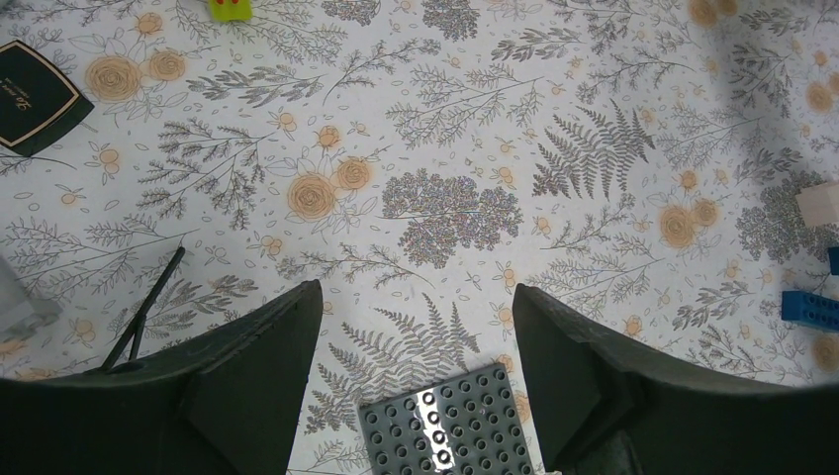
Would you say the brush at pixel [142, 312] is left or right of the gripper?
From what I can see, left.

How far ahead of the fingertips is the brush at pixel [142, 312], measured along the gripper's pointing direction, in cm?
Roughly 6.6 cm.

